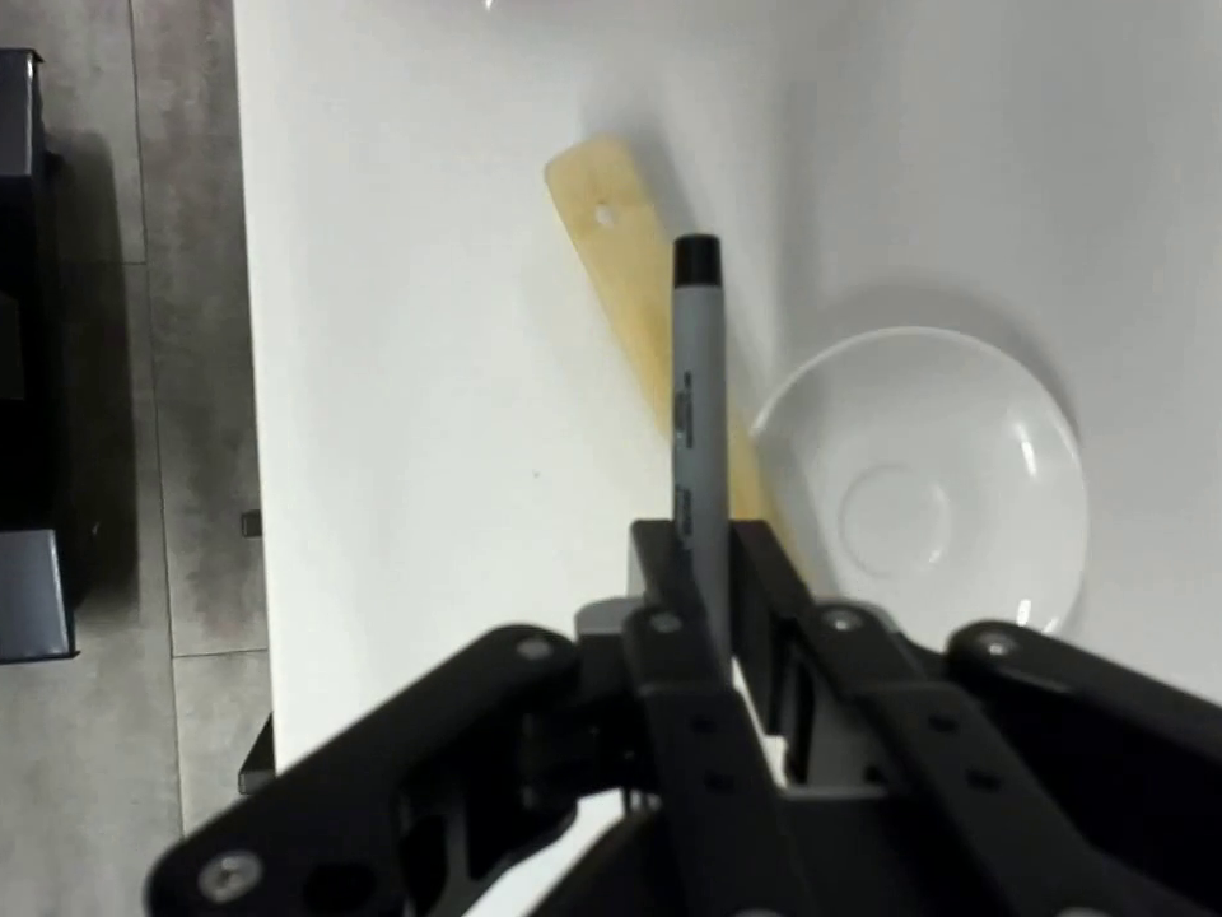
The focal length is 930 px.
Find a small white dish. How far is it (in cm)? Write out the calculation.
Location: (894, 522)
Edge pixels: (778, 506), (1080, 464)
Apparent span = sqrt((1080 - 778)^2 + (506 - 464)^2) = 305 px
Physical span ≈ 10.0 cm
Depth = focal length * physical span / apparent span = 930 * 10.0 / 305 = 30.5 cm
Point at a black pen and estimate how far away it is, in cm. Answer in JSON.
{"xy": [699, 396], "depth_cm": 16.5}
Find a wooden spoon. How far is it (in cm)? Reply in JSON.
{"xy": [607, 242], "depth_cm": 25.4}
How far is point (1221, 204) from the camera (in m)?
0.313
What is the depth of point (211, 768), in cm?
107.6
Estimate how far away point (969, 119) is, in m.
0.298
